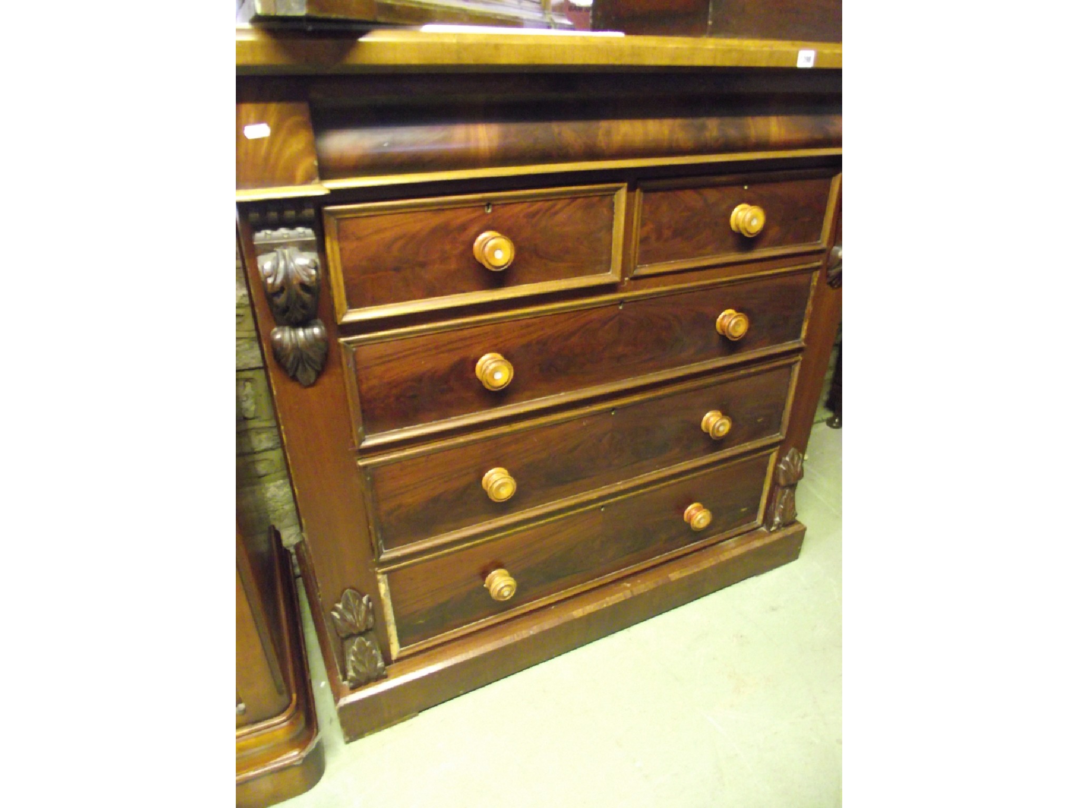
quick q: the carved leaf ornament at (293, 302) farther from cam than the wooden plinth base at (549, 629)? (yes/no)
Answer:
No.
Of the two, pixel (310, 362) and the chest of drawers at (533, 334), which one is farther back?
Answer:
The chest of drawers at (533, 334).
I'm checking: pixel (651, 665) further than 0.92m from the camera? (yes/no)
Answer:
Yes.
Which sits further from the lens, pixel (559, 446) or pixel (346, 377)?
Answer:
Pixel (559, 446).
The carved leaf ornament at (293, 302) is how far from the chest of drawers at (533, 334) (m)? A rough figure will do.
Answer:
0.4m.
